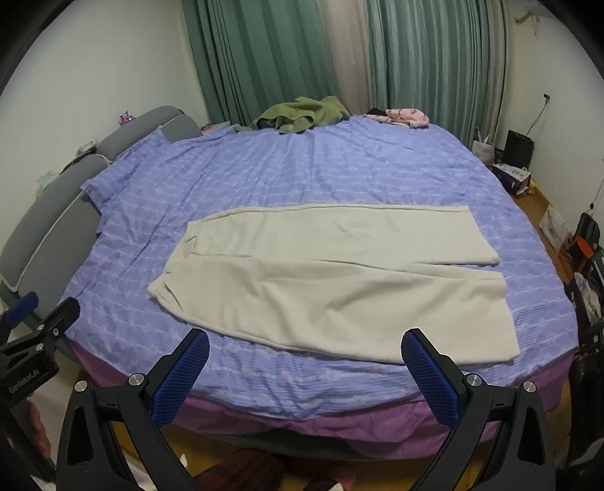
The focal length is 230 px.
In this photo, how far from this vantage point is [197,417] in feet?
1.387

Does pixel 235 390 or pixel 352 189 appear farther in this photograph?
pixel 352 189

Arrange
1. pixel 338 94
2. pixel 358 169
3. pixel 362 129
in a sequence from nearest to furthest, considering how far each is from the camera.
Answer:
1. pixel 358 169
2. pixel 362 129
3. pixel 338 94

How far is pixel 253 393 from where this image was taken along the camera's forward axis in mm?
383

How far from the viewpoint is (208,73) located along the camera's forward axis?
1.692 m

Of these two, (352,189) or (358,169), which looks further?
(358,169)

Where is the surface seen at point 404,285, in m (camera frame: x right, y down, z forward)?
(0.210, 0.054, 0.462)

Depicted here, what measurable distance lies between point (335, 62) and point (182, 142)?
160.2 cm

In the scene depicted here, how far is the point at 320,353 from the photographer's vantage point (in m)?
0.418

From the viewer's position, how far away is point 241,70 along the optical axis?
1681 mm

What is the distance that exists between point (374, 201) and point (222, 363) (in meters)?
0.599

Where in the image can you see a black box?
[519, 149]

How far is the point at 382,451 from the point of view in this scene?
365mm

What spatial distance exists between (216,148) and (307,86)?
1.366 metres

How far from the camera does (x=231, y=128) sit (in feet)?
4.879

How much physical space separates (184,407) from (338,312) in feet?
1.397

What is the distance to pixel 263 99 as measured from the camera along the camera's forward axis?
1.962 m

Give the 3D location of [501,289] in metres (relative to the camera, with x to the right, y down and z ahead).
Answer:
(0.463, 0.069, 0.404)
